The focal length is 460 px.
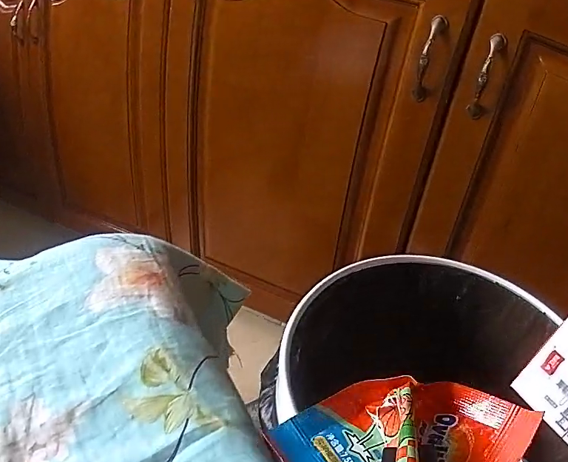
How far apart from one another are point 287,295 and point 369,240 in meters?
0.191

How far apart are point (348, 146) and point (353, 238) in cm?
12.4

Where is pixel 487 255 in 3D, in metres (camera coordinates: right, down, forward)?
(0.241, 0.025, 0.518)

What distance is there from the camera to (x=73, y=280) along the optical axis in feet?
0.970

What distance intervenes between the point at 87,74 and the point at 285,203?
1.640 ft

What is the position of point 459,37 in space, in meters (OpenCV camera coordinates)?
(0.160, -0.203, 0.420)

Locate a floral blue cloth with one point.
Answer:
(31, 414)

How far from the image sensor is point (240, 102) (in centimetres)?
62.1

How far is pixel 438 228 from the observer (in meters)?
0.523

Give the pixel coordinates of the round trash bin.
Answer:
(327, 311)

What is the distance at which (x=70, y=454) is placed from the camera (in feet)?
0.656

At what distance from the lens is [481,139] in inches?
17.76

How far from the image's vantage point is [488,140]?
0.448m

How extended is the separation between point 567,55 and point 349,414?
40.8 cm

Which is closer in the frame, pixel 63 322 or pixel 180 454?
pixel 180 454

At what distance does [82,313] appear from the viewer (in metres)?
0.272

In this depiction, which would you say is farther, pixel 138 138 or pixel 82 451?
pixel 138 138

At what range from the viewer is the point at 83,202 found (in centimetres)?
99.1

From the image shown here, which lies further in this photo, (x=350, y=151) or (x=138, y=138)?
(x=138, y=138)
